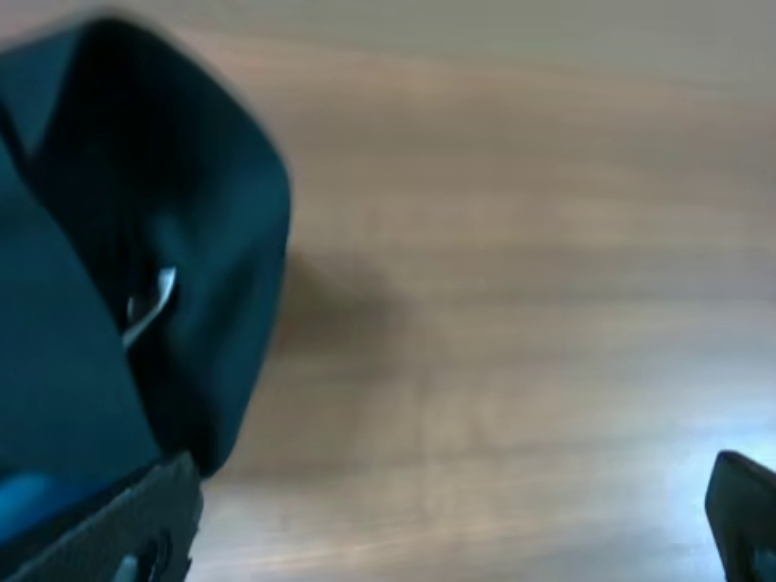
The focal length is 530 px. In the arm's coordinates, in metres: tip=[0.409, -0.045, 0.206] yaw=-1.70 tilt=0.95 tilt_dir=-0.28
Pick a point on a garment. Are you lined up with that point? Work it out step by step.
Garment: at (113, 178)
Spot straight below the gripper: (371, 533)
Error right in the picture ≈ -0.112 m
Error up in the picture ≈ 0.108 m
Picture right, in the arm's axes = (cos(yaw), sin(yaw)) = (cos(-1.70), sin(-1.70)) = (-0.129, -0.992)
Picture up, in the arm's axes = (-sin(yaw), cos(yaw)) = (0.992, -0.129)
Move = error right × picture right + error up × picture up = -0.112 × (-0.129, -0.992) + 0.108 × (0.992, -0.129) = (0.122, 0.097) m
Target = tip + move = (0.409, -0.045) + (0.122, 0.097) = (0.531, 0.052) m
Length of the move = √(0.122² + 0.097²) = 0.156 m
Lined up (within 0.02 m)? 0.156 ≥ 0.02, so no
